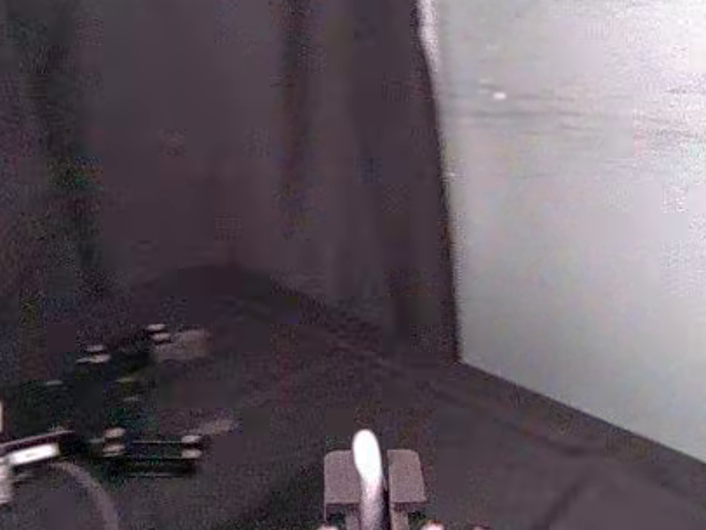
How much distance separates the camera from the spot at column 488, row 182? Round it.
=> Estimated at 36in.
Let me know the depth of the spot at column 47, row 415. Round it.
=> Close to 15in.
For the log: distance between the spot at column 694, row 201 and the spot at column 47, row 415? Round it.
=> Roughly 25in in a straight line.
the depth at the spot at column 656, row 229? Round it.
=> It's 30in away.
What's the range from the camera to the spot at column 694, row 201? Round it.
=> Somewhere near 28in.
